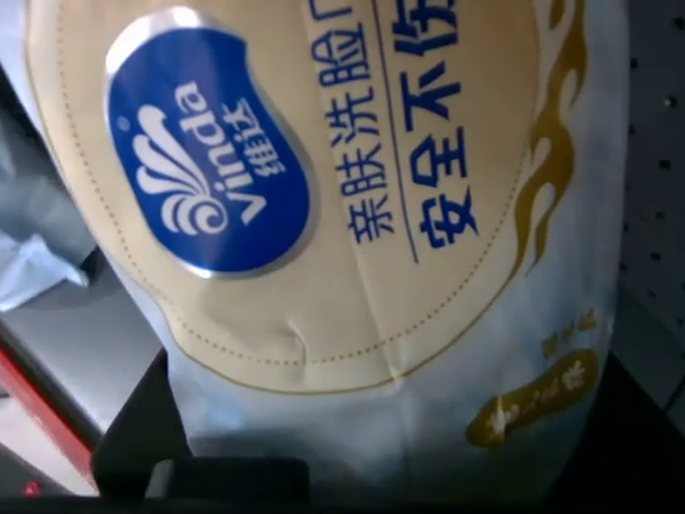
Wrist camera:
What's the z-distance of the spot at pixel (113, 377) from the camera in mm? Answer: 245
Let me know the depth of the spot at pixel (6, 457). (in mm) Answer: 819
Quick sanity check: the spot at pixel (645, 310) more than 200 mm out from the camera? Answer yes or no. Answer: Yes.
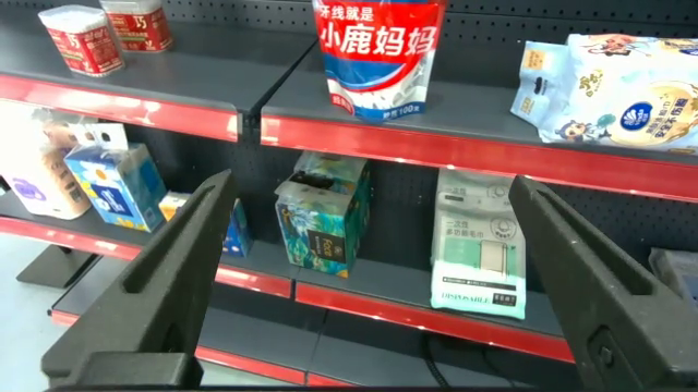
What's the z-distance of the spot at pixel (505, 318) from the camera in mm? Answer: 661
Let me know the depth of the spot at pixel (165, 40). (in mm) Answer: 584
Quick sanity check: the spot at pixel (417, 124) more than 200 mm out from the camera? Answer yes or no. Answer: Yes.
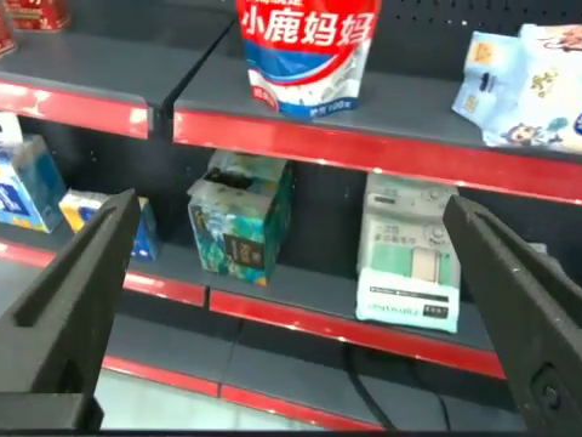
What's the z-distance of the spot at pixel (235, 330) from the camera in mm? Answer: 1005
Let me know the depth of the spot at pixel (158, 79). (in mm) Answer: 481
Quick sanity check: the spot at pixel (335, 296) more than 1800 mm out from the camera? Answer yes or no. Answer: No.
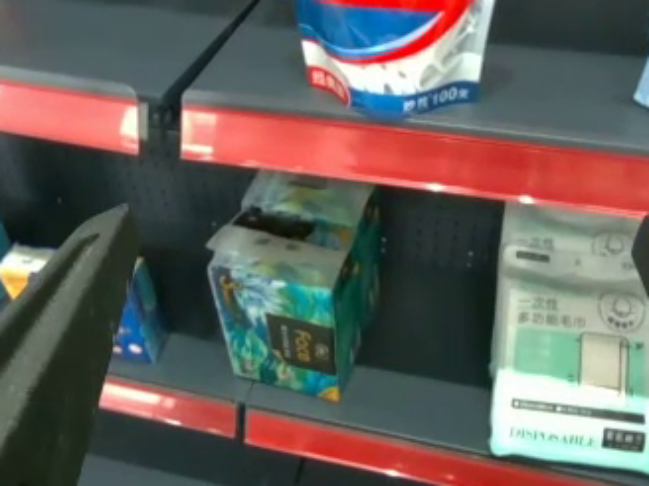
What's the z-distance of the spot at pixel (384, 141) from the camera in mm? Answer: 444
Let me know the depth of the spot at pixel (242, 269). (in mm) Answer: 614
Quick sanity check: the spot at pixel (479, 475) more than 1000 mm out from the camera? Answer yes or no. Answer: No.
